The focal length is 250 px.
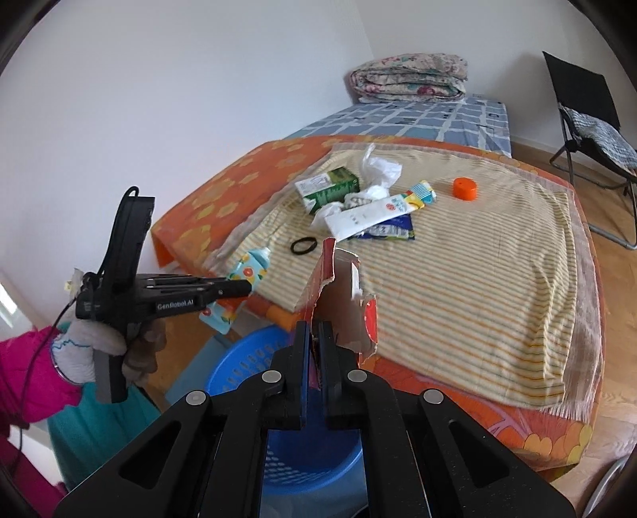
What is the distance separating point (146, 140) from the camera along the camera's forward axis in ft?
2.113

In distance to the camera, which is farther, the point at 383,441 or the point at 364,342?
the point at 364,342

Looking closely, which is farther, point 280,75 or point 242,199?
point 280,75

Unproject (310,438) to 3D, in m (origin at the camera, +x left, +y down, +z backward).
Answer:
(0.007, 0.352, -0.408)

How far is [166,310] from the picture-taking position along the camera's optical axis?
0.168 meters

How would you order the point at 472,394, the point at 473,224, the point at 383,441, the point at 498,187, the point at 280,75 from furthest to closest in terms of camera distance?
the point at 280,75
the point at 498,187
the point at 473,224
the point at 472,394
the point at 383,441

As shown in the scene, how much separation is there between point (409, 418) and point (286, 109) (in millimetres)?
1297

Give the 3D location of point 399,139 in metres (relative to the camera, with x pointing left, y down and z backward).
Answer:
(-0.256, -0.372, -0.632)

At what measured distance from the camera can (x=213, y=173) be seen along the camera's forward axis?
0.902m

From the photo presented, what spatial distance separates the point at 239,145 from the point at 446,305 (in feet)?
3.333

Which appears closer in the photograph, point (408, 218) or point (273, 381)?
point (273, 381)

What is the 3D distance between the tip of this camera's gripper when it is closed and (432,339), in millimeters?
167

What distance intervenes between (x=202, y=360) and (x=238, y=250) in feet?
1.490

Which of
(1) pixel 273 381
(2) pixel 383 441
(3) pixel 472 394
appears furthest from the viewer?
(3) pixel 472 394

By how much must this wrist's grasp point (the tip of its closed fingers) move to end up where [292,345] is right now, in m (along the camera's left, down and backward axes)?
(0.009, -0.004, 0.035)

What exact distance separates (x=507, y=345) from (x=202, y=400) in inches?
11.02

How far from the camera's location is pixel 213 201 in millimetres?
677

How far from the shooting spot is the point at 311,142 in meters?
0.799

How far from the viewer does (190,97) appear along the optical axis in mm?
699

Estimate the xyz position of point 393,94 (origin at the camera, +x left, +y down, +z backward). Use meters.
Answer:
(-0.488, -1.042, -1.178)

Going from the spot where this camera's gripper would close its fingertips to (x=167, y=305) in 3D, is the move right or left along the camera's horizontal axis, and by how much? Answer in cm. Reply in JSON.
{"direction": "left", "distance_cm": 11.7}

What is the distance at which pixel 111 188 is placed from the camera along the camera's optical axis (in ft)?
1.991

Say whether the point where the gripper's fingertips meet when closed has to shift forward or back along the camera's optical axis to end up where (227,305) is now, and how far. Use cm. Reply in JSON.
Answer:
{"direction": "forward", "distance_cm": 12.2}

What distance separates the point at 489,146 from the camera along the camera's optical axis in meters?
0.542

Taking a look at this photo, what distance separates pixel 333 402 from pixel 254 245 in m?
0.371

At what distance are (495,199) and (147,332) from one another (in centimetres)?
53.4

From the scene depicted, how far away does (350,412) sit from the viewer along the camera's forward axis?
6.4 cm
